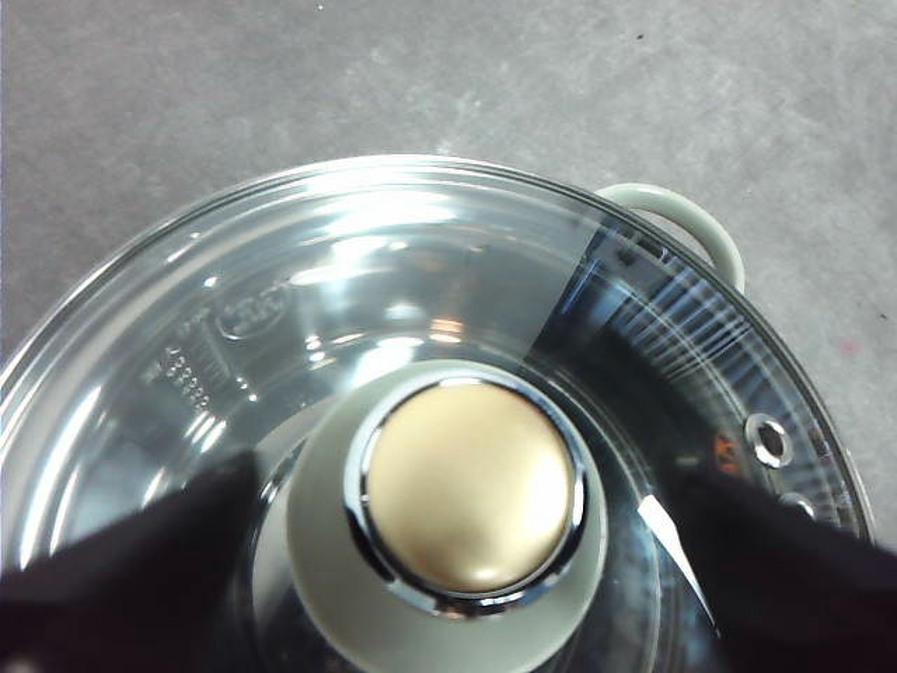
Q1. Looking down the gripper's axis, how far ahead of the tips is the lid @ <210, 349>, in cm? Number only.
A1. 7.5

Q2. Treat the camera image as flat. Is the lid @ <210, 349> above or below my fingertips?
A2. above

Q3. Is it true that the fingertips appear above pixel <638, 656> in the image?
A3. yes

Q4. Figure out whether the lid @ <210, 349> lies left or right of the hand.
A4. left

